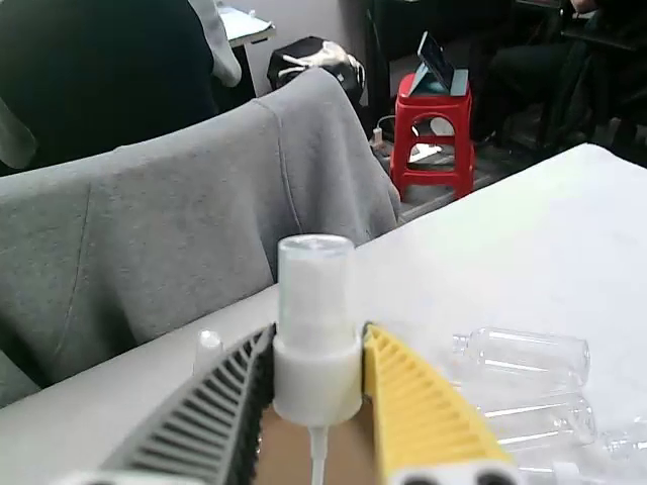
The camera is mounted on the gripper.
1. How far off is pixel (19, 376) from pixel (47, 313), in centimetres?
7.1
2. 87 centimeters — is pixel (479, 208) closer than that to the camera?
Yes
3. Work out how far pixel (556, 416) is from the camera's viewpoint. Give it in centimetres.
36.6
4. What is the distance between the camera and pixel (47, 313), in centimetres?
49.7
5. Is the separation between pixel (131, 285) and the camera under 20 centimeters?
No
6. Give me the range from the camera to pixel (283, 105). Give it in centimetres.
48.4
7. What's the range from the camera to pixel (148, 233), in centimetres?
46.9
